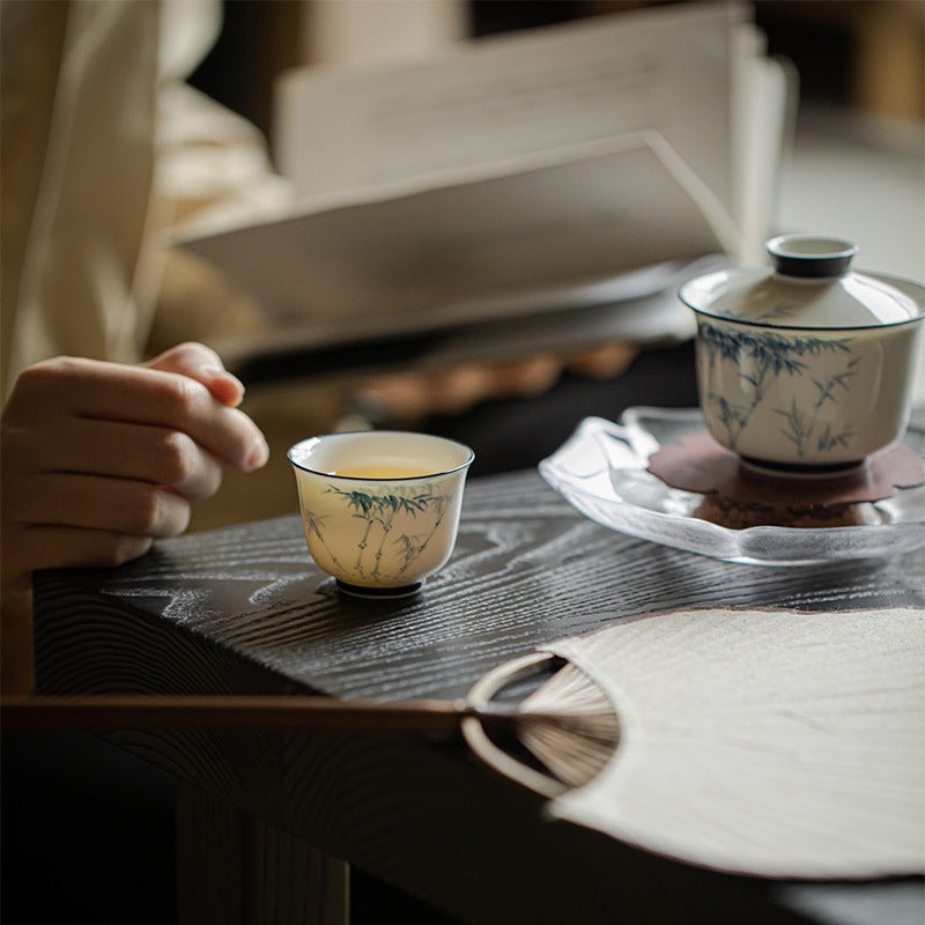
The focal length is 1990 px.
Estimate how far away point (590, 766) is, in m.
0.602
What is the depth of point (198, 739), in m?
0.685
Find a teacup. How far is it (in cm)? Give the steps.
Position in the image: (380, 507)
Edge pixels: (300, 497), (457, 513)
Size in pixels = √((457 - 300)² + (513 - 497)²) = 158 px
True size ≈ 5.7 cm
Distance from the camera = focal length · true size / size in pixels = 1990 · 5.7 / 158 = 71.8 cm
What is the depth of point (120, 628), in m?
0.723
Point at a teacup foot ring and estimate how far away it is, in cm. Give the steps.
Position in the image: (378, 591)
Edge pixels: (338, 590), (417, 591)
Size in pixels = √((417 - 338)² + (591 - 590)²) = 79 px
True size ≈ 2.9 cm
Distance from the camera = focal length · true size / size in pixels = 1990 · 2.9 / 79 = 73.1 cm
